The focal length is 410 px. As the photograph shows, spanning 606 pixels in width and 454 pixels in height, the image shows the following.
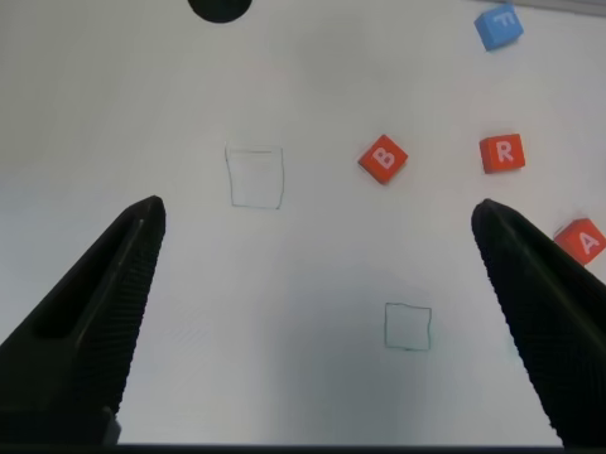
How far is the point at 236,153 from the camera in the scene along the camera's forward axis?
1.147 ft

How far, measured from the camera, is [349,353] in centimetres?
34.5

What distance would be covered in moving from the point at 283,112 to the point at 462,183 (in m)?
0.17

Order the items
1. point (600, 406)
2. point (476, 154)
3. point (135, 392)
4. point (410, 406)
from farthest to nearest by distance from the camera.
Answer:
point (476, 154), point (410, 406), point (135, 392), point (600, 406)

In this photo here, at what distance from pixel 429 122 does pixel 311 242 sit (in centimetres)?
15.2

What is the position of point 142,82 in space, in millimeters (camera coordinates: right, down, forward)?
(-140, -126, 347)

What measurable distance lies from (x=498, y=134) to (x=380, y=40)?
5.33 inches

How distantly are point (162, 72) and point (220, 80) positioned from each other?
0.05 metres

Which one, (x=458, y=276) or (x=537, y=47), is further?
(x=537, y=47)

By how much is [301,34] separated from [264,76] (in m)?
0.05

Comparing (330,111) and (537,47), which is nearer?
(330,111)

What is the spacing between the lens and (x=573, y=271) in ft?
0.30

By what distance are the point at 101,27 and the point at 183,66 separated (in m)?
0.08

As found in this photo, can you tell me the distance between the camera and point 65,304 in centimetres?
8.1

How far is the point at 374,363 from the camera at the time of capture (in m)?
0.35

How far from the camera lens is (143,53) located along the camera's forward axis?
34.9cm

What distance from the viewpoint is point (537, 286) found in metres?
0.09

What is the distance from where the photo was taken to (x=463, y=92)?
37.4 cm

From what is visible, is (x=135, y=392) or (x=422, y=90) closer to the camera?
(x=135, y=392)

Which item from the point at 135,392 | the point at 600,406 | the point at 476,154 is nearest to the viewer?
the point at 600,406

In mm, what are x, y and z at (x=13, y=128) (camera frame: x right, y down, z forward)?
(-247, -85, 334)

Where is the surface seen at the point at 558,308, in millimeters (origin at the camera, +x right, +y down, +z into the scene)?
(53, 17, 87)

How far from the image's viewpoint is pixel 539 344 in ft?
0.30
